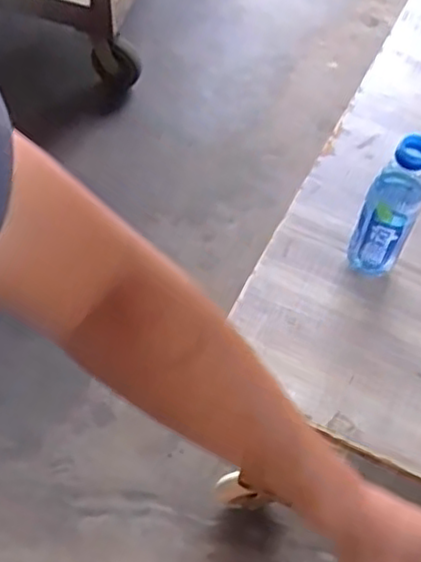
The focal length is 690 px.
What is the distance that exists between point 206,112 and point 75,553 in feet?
3.92

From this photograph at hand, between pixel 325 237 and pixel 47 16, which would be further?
pixel 47 16

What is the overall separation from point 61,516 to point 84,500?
0.185 feet

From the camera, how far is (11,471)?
1.42 m

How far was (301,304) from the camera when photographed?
879mm

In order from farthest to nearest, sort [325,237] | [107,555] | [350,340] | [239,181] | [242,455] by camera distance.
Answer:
[239,181] > [107,555] > [325,237] > [350,340] > [242,455]

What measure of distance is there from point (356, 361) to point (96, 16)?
1401mm

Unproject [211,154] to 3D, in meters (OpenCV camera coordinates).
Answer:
(0.003, -0.318, 1.856)

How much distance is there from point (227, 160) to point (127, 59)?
394mm

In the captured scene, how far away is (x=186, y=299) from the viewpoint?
0.41 m

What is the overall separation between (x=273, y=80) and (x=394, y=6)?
40.1cm

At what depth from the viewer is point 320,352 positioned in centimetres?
85.0

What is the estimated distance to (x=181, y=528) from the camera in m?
1.37

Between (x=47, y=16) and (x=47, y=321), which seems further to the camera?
(x=47, y=16)

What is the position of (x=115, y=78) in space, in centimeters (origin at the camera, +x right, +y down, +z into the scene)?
(-25.3, -53.1, 196.1)

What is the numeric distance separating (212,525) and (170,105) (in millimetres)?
1128

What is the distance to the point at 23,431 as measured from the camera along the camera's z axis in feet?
4.80

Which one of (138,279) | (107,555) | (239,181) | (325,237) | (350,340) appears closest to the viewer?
(138,279)

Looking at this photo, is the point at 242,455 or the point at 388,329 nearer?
the point at 242,455

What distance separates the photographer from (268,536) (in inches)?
53.50

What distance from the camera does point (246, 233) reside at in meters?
1.74

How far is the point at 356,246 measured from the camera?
2.895ft

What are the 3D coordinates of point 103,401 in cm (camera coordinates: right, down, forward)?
(-23.9, 26.8, 152.2)
